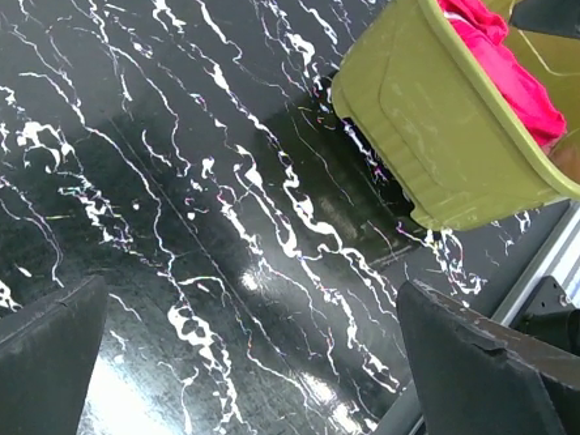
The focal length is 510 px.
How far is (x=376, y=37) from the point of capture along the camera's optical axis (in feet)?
1.635

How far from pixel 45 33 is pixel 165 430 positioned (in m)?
0.349

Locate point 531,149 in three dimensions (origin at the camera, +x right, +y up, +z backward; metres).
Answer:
(0.197, 0.056, -0.430)

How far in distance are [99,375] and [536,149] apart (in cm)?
39.1

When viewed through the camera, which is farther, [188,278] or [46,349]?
[188,278]

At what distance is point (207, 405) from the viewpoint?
1.306 feet

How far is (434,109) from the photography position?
478 mm

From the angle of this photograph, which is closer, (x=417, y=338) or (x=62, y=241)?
(x=417, y=338)

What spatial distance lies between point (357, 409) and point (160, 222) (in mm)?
245

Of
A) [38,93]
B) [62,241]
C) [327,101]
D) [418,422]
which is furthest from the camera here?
[327,101]

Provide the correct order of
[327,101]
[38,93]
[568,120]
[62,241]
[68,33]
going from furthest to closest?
[568,120]
[327,101]
[68,33]
[38,93]
[62,241]

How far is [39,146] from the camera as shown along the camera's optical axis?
399 mm

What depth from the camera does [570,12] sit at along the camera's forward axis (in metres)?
0.302

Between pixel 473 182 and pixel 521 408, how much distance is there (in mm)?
435

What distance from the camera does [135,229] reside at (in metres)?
0.417

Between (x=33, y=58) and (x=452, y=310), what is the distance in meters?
0.426

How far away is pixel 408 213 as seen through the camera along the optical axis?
1.911 feet

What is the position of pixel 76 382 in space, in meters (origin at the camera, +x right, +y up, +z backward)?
(-0.053, -0.041, -0.122)

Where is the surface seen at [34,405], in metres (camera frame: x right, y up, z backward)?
(-0.052, -0.038, -0.099)

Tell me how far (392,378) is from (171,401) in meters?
0.221

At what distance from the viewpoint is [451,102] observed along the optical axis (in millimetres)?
462

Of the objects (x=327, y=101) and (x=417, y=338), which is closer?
(x=417, y=338)

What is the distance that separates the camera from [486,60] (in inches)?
24.07
